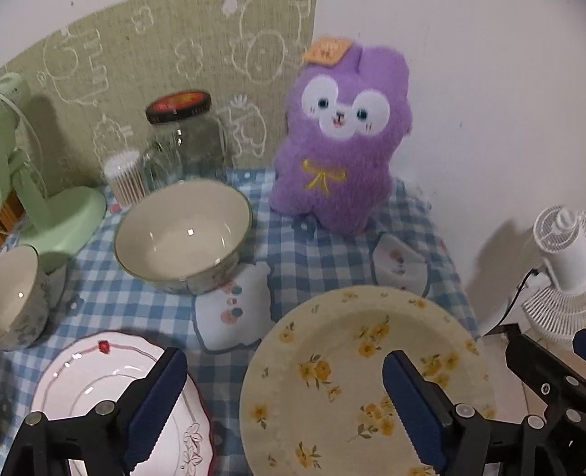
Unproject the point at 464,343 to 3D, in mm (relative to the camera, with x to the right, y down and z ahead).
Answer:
(151, 86, 197)

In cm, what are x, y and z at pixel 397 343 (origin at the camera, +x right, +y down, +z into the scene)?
(9.1, 8.9, 21.7)

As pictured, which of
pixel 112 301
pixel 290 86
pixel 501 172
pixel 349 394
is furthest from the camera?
pixel 501 172

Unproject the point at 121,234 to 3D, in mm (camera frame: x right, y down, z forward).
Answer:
(-154, -7, 219)

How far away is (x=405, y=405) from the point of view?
0.262 feet

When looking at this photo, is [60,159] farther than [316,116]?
Yes

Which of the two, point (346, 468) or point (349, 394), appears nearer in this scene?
point (346, 468)

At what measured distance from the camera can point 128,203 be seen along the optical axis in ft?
1.094

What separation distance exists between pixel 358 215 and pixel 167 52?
304 millimetres

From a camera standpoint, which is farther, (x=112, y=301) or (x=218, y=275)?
(x=112, y=301)

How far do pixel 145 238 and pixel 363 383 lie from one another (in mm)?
238

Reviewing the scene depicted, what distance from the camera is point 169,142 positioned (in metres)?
0.261

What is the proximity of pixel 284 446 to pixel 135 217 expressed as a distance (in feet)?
0.770

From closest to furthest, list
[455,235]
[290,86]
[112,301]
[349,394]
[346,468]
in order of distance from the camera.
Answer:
[346,468]
[349,394]
[112,301]
[290,86]
[455,235]

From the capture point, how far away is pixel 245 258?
28.9cm

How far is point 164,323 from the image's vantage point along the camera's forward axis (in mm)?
232

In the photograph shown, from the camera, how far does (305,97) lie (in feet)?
0.873

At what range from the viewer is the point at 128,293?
0.822ft

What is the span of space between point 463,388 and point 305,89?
318mm

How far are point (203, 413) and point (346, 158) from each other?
0.251m

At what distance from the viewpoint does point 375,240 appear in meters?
0.311

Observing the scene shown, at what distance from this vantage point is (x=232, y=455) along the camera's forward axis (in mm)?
157

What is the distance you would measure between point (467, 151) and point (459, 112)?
7.4 cm
